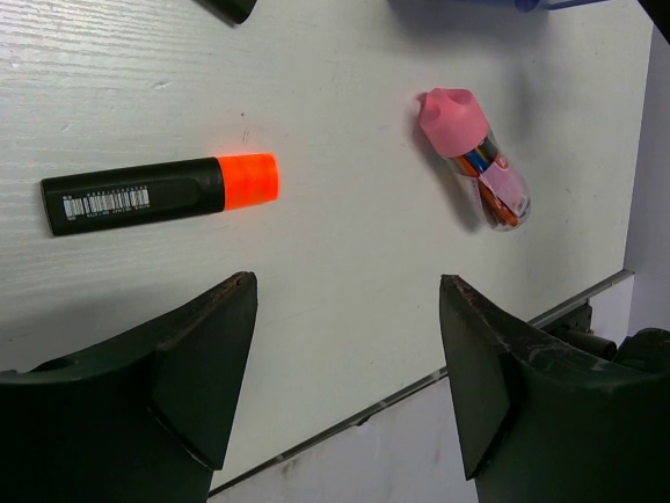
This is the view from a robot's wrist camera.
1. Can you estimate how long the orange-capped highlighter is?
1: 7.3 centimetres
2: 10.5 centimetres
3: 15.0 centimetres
2
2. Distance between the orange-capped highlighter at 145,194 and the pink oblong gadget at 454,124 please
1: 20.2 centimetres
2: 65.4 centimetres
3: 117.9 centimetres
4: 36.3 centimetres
1
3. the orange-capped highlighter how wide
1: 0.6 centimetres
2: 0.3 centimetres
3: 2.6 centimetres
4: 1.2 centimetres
3
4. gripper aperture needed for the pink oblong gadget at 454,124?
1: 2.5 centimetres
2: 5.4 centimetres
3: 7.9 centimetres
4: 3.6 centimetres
4
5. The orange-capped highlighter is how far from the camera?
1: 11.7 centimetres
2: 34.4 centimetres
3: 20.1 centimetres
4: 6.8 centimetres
3
